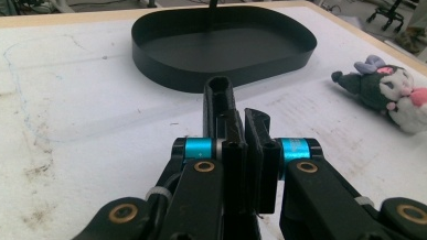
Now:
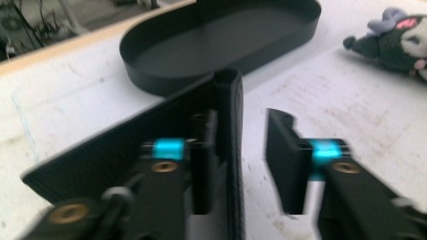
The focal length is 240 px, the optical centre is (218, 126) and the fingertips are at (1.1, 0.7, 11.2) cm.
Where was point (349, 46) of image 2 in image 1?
[336, 80]
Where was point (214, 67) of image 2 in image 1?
[219, 70]
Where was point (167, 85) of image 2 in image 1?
[173, 75]
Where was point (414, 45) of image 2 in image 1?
[389, 89]
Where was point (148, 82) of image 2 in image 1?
[155, 69]
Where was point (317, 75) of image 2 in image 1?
[307, 98]
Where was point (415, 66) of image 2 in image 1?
[387, 107]
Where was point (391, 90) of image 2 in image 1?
[366, 123]
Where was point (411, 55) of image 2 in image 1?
[385, 96]
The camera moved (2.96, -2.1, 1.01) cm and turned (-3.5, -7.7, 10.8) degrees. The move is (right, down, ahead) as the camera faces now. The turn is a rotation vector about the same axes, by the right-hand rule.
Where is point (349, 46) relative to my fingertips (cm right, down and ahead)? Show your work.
Same point in image 1: (336, 80)
Lens distortion: small
Corrected for the turn = (336, 80) rotated by (3.5, 7.7, -10.8) degrees = (368, 34)
Parallax in x = 368 - 349 = 19 px
Pixels from centre = 368 - 218 = 150 px
Depth = (focal length * move right - pixels from centre * move ahead) / parallax = (240 * 2.96 - 150 * 1.01) / 19 = (710.4 - 151.5) / 19 = 558.9 / 19 = 29.4 cm
Right of the camera: about 16.2 cm
Down from the camera: about -10.0 cm
Offset = (right, down, depth) - fingertips = (16.2, -10.0, 29.4) - (1.1, 0.7, 11.2) = (15.1, -10.7, 18.2) cm
Between the fingers? no
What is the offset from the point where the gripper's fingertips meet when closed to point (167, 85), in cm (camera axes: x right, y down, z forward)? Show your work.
Same point in image 1: (173, 75)
Lens distortion: small
Corrected for the turn = (173, 75) rotated by (3.5, 7.7, -10.8) degrees = (195, 67)
Parallax in x = 195 - 167 = 28 px
Pixels from centre = 195 - 218 = -23 px
Depth = (focal length * move right - pixels from centre * move ahead) / parallax = (240 * 2.96 - (-23) * 1.01) / 28 = (710.4 - (-23.23)) / 28 = 733.63 / 28 = 26.2 cm
Right of the camera = (x - centre x) * depth / focal length = (167 - 218) * 26.2 / 240 = -5.6 cm
Down from the camera = (y - centre y) * depth / focal length = (85 - 126) * 26.2 / 240 = -4.5 cm
Offset = (right, down, depth) - fingertips = (-5.6, -4.5, 26.2) - (1.1, 0.7, 11.2) = (-6.7, -5.2, 15.0) cm
Between the fingers? no
